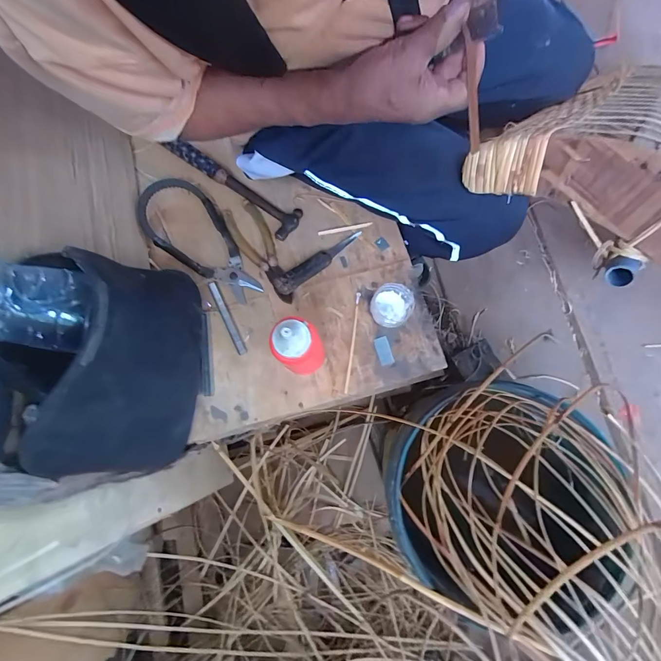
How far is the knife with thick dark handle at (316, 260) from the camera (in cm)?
48.3
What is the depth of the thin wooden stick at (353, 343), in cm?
47.5
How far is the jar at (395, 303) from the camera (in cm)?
46.9
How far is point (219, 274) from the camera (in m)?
0.474
